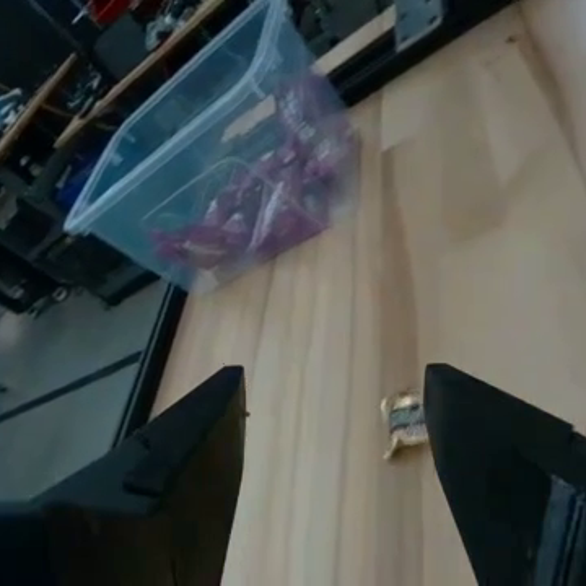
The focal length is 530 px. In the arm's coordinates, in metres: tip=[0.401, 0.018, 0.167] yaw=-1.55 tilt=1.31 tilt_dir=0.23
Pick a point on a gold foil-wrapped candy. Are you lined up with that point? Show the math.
Gold foil-wrapped candy: pixel (401, 406)
Where the gripper would land if lowered vertically: below the picture
Offset right in the picture ≈ -0.047 m
Offset up in the picture ≈ 0.115 m
Picture right, in the arm's axes = (cos(yaw), sin(yaw)) = (cos(-1.55), sin(-1.55)) = (0.021, -1.000)
Picture up, in the arm's axes = (-sin(yaw), cos(yaw)) = (1.000, 0.021)
Move = offset right × picture right + offset up × picture up = -0.047 × (0.021, -1.000) + 0.115 × (1.000, 0.021) = (0.114, 0.049) m
Target = tip + move = (0.401, 0.018) + (0.114, 0.049) = (0.515, 0.067) m
Length of the move = √(0.114² + 0.049²) = 0.124 m
Lined up (within 0.02 m)? 0.124 ≥ 0.02, so no
